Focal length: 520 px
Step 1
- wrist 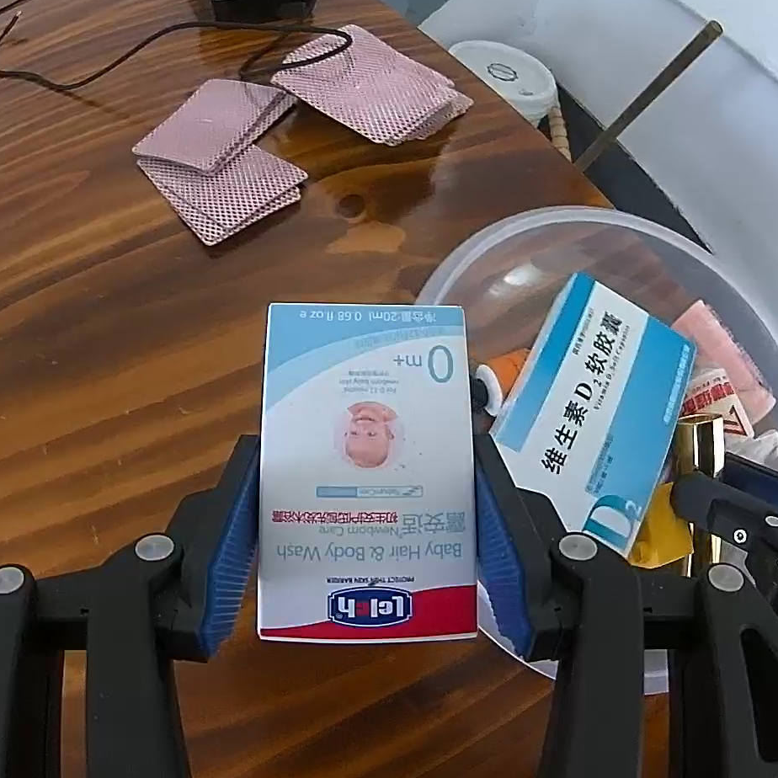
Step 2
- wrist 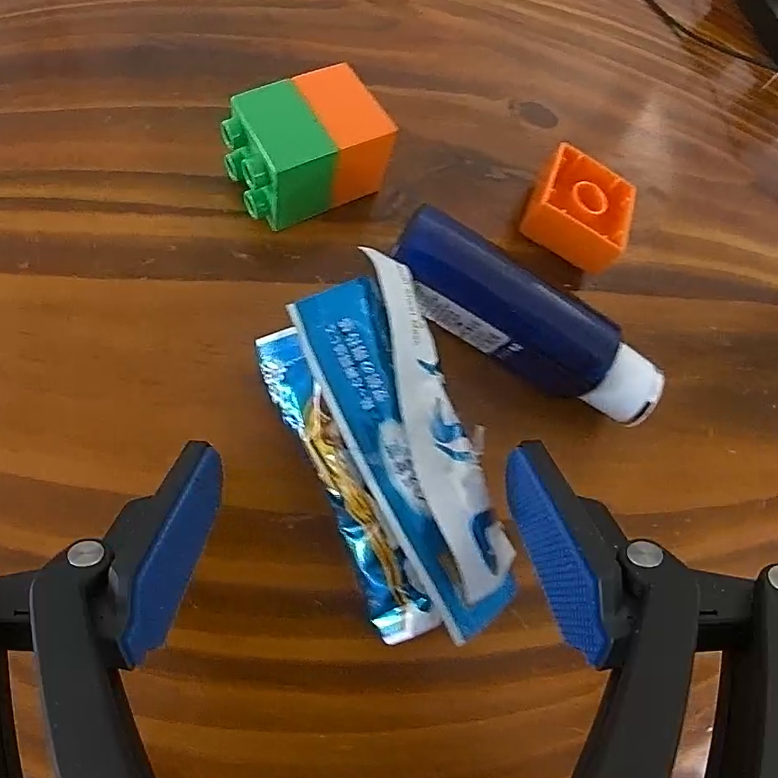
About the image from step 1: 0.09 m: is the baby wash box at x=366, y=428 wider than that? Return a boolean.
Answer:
false
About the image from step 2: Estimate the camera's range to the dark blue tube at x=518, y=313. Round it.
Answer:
0.13 m
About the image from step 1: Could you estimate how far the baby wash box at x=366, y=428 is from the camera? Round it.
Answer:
0.11 m
